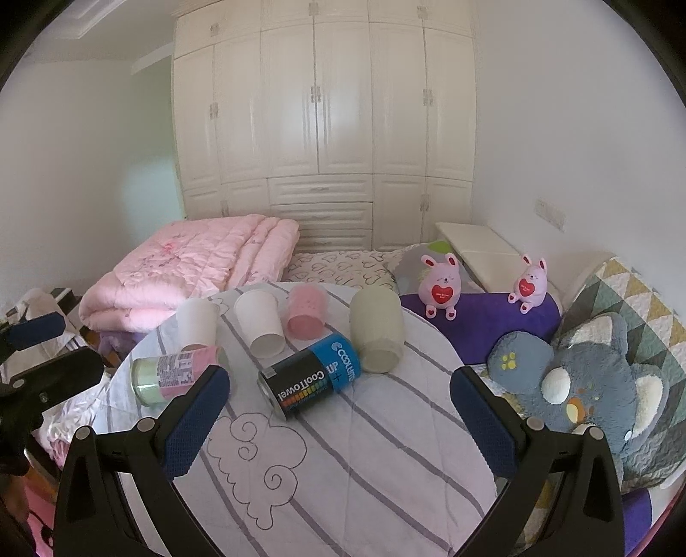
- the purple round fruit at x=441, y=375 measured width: Not in frame.
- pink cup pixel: x=305, y=312
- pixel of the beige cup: x=377, y=328
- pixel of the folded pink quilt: x=193, y=269
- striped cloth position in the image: x=365, y=450
